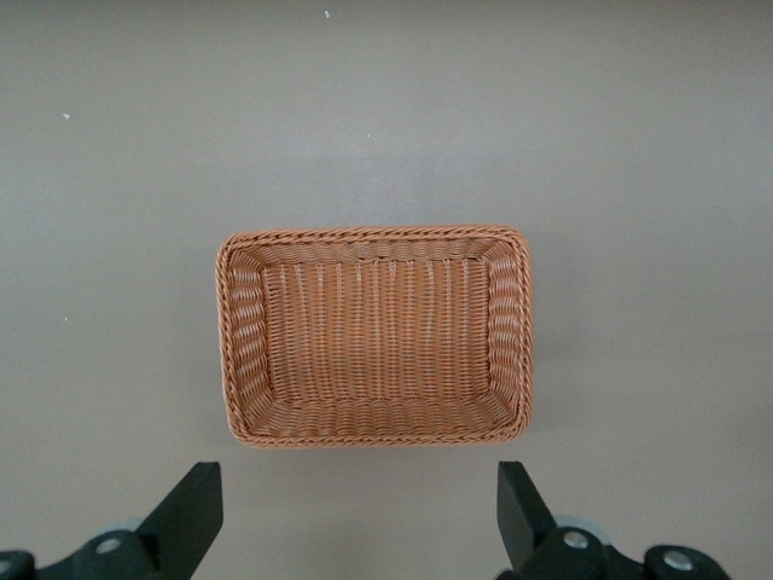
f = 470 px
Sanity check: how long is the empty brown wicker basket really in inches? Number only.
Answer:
13.5
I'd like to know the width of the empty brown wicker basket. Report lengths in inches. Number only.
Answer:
9.4
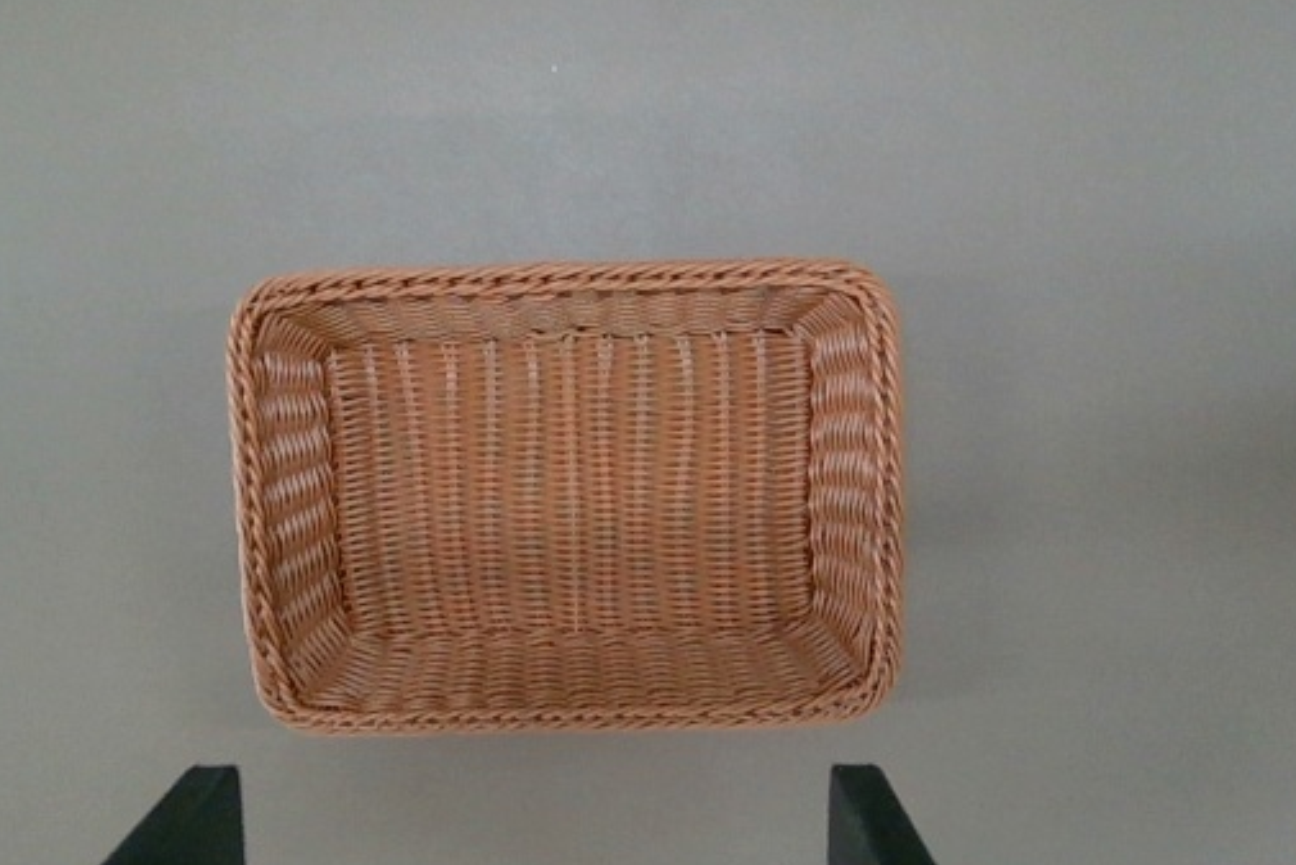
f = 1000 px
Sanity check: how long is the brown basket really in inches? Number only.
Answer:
13.5
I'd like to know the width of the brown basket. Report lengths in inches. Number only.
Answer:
9.5
